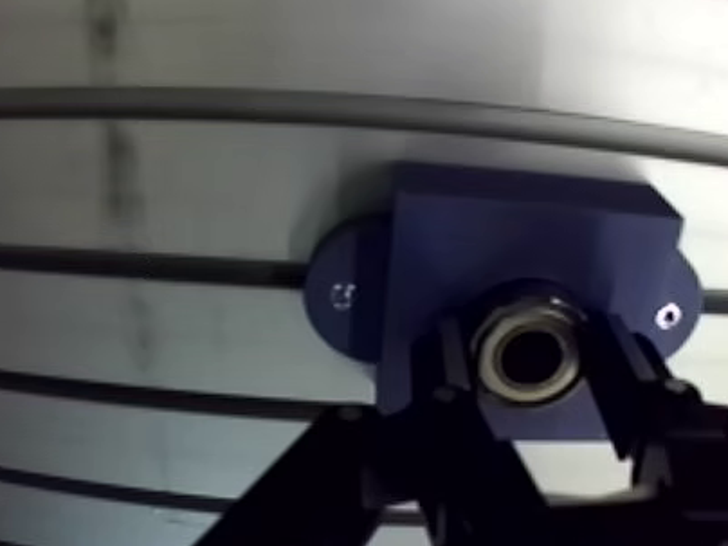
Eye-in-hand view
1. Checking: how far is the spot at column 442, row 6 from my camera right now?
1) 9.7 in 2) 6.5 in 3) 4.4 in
2)
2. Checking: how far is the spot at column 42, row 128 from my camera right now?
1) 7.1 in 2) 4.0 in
1)
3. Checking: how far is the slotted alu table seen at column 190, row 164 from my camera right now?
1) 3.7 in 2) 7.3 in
2)
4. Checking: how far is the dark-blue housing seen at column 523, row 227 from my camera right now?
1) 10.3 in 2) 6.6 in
2)
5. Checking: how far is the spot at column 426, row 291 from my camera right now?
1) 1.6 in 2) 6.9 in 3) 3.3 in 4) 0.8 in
2)
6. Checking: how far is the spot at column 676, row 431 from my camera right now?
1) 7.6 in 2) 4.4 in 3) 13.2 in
2)
